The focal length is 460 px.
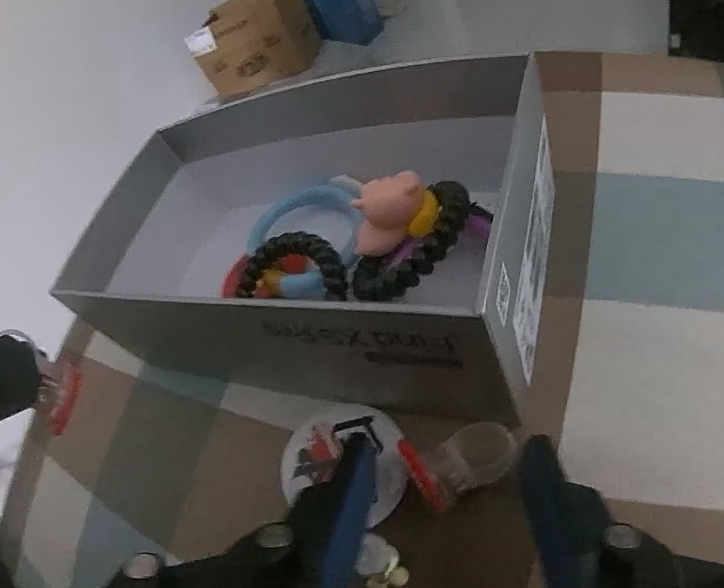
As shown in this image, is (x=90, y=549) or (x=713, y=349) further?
(x=90, y=549)

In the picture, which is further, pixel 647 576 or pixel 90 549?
pixel 90 549

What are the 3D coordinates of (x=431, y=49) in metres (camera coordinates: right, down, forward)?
(0.159, -0.660, 1.112)

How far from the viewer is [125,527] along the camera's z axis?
161 mm

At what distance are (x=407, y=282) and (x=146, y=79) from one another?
1.107m

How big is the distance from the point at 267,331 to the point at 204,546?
0.091 meters

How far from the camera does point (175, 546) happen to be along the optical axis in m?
0.147

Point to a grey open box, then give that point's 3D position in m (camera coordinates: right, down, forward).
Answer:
[364, 346], at (0.000, 0.012, 0.102)

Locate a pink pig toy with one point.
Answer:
[390,211]

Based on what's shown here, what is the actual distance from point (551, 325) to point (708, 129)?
0.402 feet

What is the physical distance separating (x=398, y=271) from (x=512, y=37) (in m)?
1.155

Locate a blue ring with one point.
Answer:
(296,211)

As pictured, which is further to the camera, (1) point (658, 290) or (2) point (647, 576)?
(1) point (658, 290)

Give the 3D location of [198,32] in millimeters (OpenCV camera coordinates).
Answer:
(-414, -615, 929)

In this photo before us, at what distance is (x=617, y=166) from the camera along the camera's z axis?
0.524 feet

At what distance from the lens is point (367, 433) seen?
5.41 inches

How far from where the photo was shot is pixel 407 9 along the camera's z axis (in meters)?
1.341

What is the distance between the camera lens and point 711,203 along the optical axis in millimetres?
132

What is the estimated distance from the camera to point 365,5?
1.187 meters

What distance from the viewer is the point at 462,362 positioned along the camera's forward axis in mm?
94

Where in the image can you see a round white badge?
[326,451]
